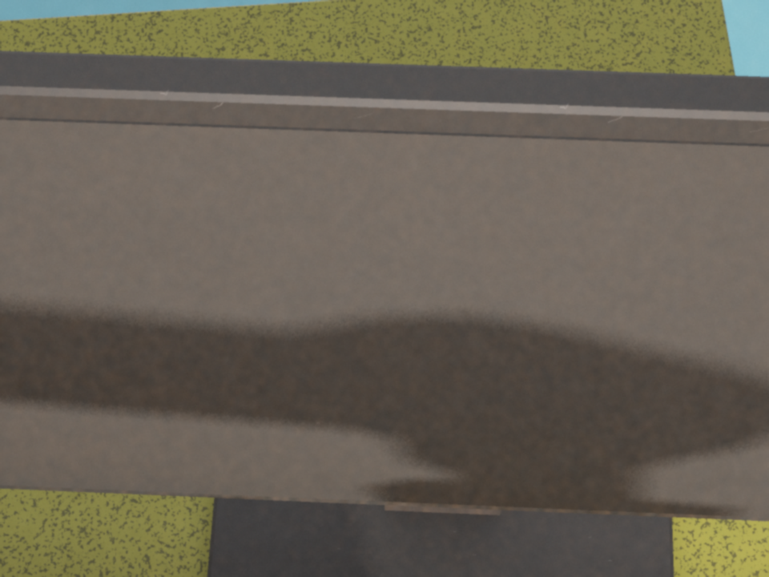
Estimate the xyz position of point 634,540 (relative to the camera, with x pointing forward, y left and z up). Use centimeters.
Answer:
(60.0, -11.8, -11.9)

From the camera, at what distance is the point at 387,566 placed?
59.7 cm

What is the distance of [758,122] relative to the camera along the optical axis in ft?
0.661

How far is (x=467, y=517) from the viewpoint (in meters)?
0.604

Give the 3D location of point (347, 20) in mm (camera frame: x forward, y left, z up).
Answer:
(709, 21, 150)

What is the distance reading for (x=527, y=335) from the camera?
1.013 ft

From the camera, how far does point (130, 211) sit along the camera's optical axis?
24.6cm

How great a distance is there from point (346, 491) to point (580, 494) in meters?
0.093

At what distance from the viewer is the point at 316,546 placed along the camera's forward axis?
1.970ft

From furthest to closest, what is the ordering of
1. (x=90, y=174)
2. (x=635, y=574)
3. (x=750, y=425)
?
(x=635, y=574), (x=750, y=425), (x=90, y=174)

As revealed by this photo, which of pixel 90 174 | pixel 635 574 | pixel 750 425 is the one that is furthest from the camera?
pixel 635 574

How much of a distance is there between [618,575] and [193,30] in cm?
37.2

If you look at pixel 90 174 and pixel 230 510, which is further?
pixel 230 510

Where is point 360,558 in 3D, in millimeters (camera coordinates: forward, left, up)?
(598, 12, -127)

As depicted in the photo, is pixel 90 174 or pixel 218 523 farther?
pixel 218 523

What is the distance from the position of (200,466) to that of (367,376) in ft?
0.487

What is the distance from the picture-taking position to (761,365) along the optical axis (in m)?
0.324

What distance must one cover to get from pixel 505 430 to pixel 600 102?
21.4cm

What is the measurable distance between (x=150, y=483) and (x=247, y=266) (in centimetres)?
26.5

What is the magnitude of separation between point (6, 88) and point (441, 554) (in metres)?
0.434

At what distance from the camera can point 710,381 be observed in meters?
0.339

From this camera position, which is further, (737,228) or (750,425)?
(750,425)

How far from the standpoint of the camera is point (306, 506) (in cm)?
60.7
